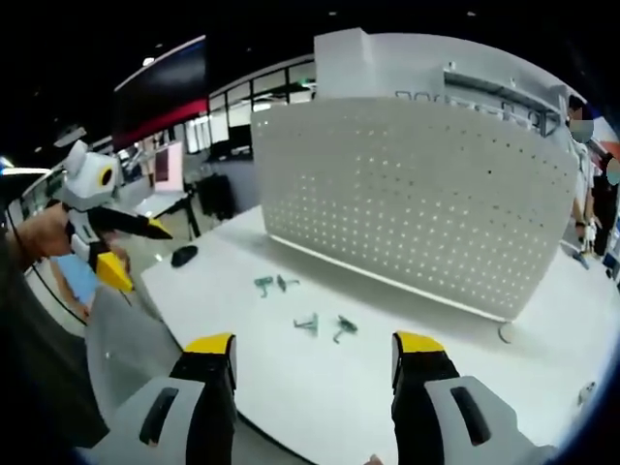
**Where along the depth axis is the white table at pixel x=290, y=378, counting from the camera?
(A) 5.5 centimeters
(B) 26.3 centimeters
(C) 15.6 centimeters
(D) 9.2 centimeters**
(B) 26.3 centimeters

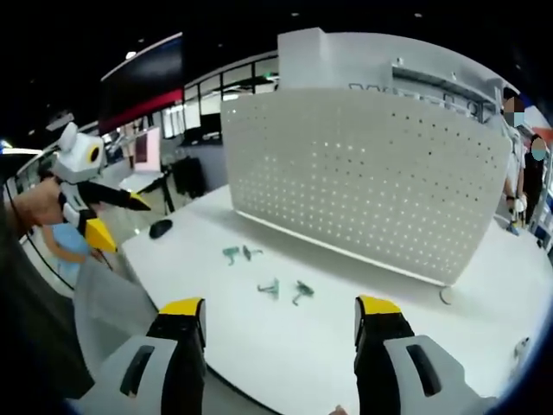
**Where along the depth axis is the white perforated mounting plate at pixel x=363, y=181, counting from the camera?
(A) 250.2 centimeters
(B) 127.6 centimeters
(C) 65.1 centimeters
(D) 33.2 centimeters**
(D) 33.2 centimeters

